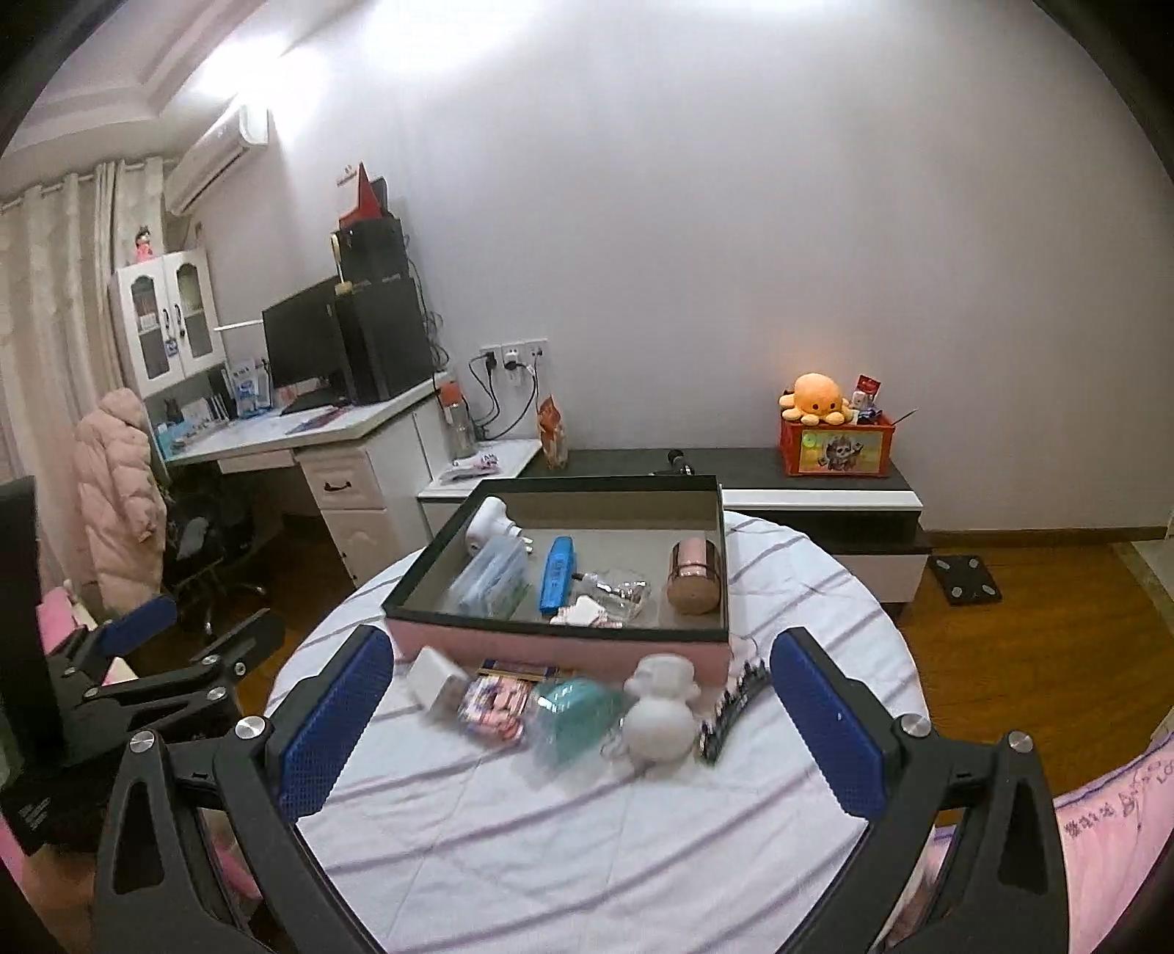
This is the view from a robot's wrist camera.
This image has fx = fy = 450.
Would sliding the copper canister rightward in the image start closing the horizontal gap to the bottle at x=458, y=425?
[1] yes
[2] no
2
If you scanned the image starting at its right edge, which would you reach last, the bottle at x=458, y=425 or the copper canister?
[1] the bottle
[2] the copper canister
1
